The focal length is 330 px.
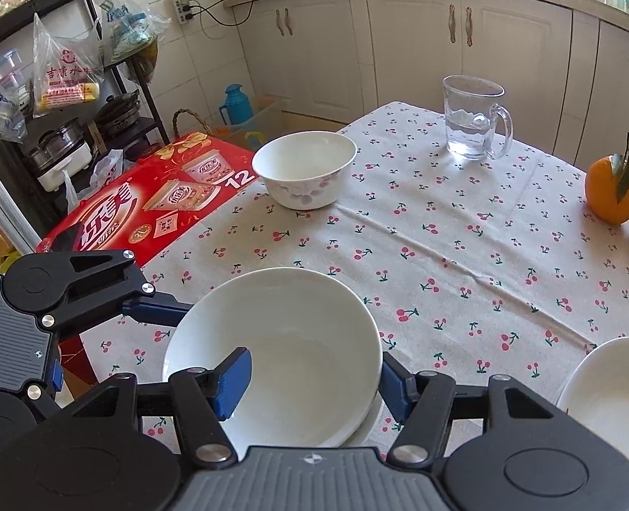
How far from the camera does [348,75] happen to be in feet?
4.334

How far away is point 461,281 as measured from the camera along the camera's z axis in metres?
0.268

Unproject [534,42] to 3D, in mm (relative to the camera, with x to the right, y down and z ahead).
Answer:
(669, -671, 698)

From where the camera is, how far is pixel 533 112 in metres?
0.862

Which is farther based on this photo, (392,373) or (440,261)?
(440,261)

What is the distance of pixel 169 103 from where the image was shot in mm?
1485

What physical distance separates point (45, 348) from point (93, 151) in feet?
4.224

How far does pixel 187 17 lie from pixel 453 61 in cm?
124.7

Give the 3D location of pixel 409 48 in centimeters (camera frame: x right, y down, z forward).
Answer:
(35.2, -77.9, 103.9)

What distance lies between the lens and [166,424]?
0.701 feet

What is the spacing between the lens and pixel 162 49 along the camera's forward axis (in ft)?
4.282

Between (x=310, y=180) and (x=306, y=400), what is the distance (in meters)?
0.208

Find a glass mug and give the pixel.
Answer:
[476,119]

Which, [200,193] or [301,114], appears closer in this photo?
[200,193]

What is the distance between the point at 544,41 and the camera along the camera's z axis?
0.668 meters

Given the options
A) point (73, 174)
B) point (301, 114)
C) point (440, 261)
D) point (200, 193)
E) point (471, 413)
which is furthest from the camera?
point (301, 114)

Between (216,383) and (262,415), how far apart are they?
0.227 feet

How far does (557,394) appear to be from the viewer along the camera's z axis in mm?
184
